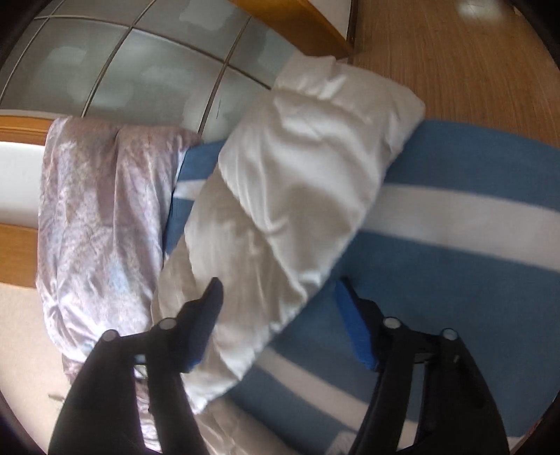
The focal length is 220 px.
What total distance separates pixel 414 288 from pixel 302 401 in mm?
118

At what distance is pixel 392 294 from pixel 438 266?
2.7 centimetres

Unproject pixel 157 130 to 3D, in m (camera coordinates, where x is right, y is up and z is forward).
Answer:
(-0.214, 0.170, 0.306)

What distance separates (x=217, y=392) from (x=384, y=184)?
185mm

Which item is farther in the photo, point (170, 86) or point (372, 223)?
point (170, 86)

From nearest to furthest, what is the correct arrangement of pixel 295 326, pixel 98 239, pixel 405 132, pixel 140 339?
pixel 140 339 < pixel 405 132 < pixel 295 326 < pixel 98 239

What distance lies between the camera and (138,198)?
0.975 feet

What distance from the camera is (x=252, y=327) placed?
0.385 ft

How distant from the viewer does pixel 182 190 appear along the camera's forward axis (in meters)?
0.32

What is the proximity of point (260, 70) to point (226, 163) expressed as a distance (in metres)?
1.00

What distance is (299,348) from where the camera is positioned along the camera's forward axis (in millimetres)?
132

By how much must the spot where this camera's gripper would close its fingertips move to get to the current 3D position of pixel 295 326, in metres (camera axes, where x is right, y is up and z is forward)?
(0.010, -0.030, 0.007)

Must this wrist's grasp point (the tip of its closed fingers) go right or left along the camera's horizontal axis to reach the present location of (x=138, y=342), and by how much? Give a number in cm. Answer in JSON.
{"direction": "left", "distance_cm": 5.7}

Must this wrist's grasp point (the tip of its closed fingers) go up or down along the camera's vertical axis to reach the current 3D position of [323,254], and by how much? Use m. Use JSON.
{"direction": "up", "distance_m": 0.024}

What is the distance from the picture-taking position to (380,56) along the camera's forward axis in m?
0.78

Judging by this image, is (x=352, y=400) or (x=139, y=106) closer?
(x=352, y=400)

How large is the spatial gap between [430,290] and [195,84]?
0.97 m

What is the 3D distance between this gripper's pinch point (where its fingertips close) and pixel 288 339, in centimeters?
4.5

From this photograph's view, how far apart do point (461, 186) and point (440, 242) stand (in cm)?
2.8

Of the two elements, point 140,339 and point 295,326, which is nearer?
point 140,339

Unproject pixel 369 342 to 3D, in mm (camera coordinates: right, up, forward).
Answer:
(34, -43, 68)

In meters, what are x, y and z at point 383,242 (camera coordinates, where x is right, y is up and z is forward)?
(0.052, -0.007, 0.099)

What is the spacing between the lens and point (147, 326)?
0.33m

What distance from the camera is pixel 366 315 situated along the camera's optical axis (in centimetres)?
8.1

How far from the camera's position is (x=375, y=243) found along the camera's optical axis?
0.10m

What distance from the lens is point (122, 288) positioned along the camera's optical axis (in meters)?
0.29

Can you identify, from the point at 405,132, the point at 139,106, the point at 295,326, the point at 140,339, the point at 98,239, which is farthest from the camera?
the point at 139,106
